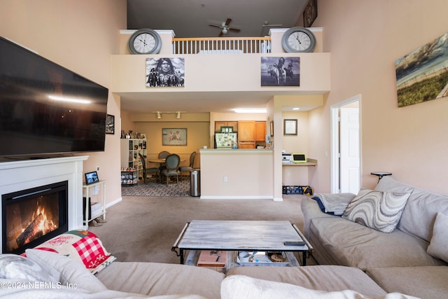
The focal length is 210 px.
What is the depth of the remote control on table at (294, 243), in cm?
175.8
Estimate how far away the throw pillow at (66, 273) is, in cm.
89.0
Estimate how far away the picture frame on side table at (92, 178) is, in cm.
331.6
